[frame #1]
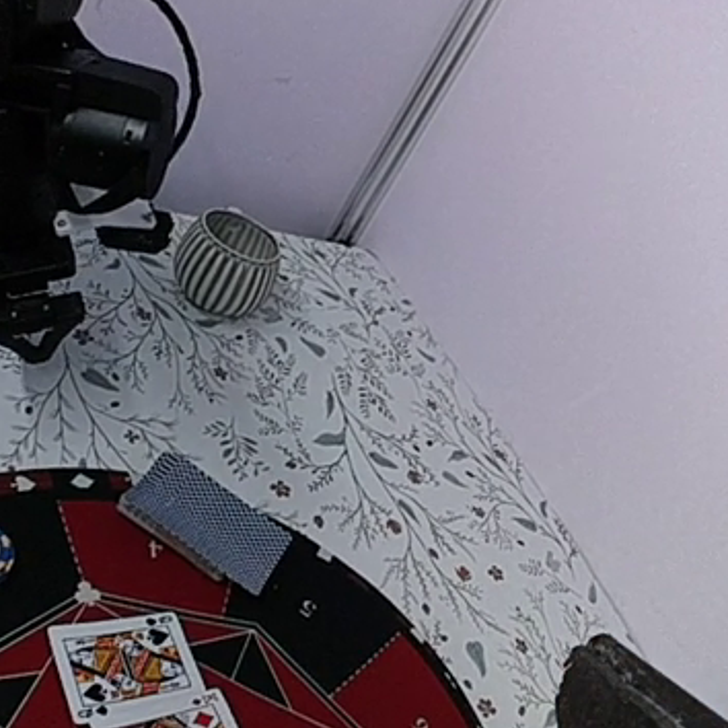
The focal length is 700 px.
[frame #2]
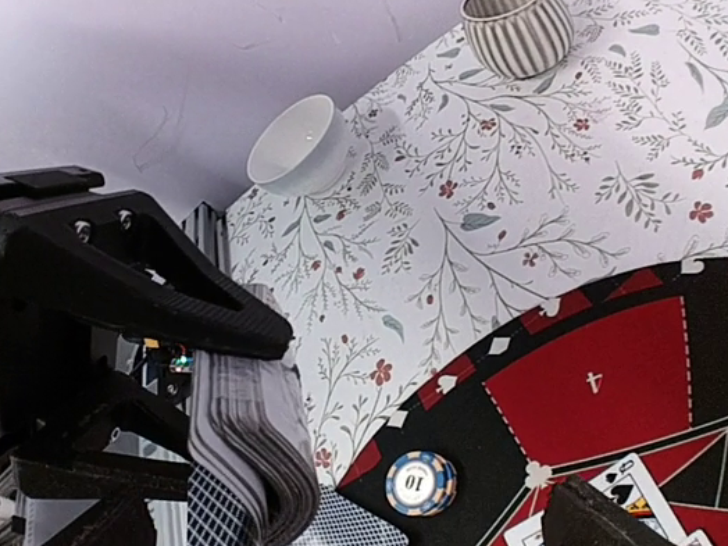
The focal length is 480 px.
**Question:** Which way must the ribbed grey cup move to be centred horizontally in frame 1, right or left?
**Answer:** Right

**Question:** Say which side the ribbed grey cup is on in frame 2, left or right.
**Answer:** Right

